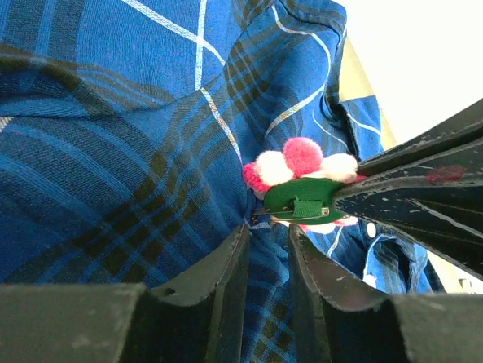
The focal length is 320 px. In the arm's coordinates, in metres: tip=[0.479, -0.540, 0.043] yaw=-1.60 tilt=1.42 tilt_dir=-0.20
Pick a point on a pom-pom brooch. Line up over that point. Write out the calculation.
Pom-pom brooch: pixel (300, 175)
Spot straight below the gripper: (266, 231)
Offset right in the picture ≈ -0.006 m, ignoring height (the point only appears right of the landing spot because of the viewpoint)
Offset up in the picture ≈ 0.017 m
Picture right, in the arm's axes = (cos(yaw), sin(yaw)) = (cos(-1.60), sin(-1.60)) = (-0.029, -1.000)
Picture up, in the arm's axes = (-sin(yaw), cos(yaw)) = (1.000, -0.029)
Move = offset right · picture right + offset up · picture up = -0.006 · (-0.029, -1.000) + 0.017 · (1.000, -0.029) = (0.017, 0.006) m
Target = tip + move = (0.479, -0.540) + (0.017, 0.006) = (0.496, -0.534) m
Length of the move = √(0.017² + 0.006²) = 0.018 m
Lined up before the move (within 0.02 m)? 0.018 < 0.02, so yes
